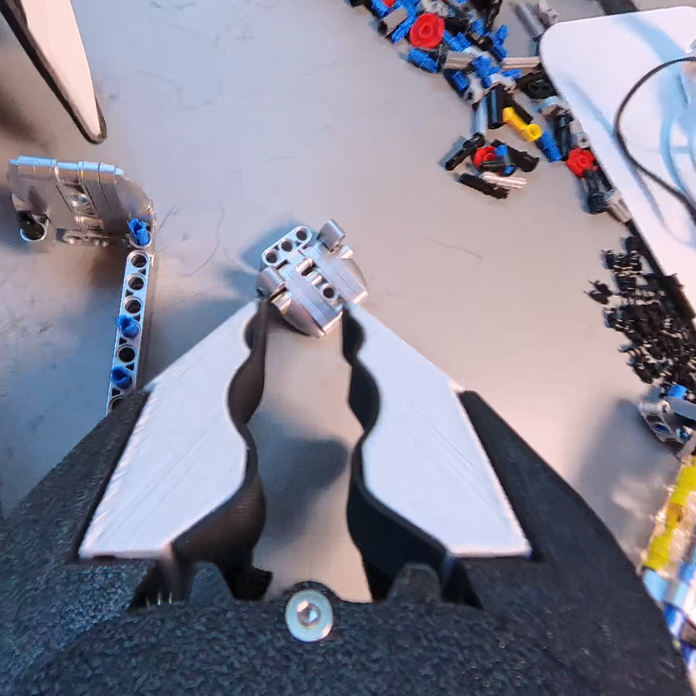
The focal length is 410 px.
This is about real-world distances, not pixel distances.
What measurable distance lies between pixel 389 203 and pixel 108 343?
12.9cm

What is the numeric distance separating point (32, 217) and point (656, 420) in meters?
0.251

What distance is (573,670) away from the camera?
53mm

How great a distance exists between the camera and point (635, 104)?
252 millimetres

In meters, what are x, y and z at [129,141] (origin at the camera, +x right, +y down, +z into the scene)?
(-0.088, -0.082, 0.155)

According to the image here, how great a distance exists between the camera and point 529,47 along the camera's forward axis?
0.800 feet

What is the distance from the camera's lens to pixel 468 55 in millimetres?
210

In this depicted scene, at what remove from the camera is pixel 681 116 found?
0.835 ft

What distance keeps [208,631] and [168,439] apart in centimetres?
3.9

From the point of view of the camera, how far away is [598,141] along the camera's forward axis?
0.768 ft

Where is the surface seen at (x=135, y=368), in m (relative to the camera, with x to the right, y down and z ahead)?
(-0.067, 0.006, 0.122)

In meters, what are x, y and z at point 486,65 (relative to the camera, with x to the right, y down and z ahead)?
(0.064, -0.137, 0.209)

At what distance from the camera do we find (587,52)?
0.825 feet

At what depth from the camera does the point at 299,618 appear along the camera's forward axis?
0.171 ft

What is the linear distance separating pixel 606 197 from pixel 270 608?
24.6 centimetres

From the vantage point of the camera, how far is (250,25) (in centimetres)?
18.8
